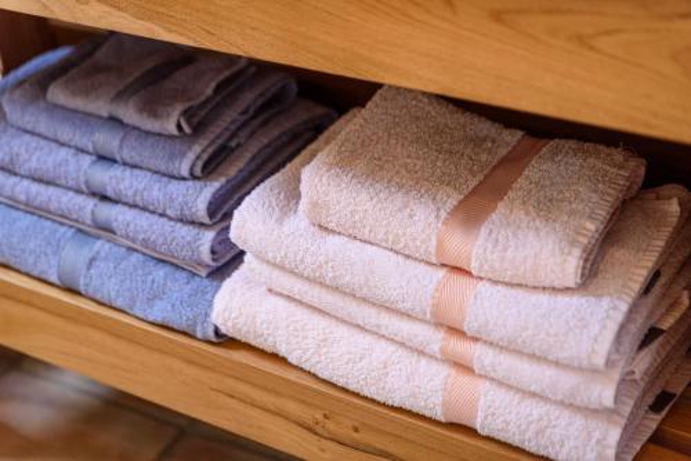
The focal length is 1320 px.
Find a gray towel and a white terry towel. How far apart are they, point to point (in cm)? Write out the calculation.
Gray towel: pixel (148, 83), depth ≈ 110.0 cm
White terry towel: pixel (488, 298), depth ≈ 85.8 cm
Gap across the image ≈ 30.8 cm
Depth gap = 110.0 − 85.8 = 24.2 cm
Straight-line distance = √(gap across the image² + depth gap²) = √(30.8² + 24.2²) = 39.2 cm
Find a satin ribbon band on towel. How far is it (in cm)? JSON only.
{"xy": [483, 204], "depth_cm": 88.7}
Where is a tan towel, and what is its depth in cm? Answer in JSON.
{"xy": [467, 189], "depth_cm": 90.1}
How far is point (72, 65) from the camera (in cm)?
116.1
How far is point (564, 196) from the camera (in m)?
0.877
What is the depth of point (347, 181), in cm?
90.8
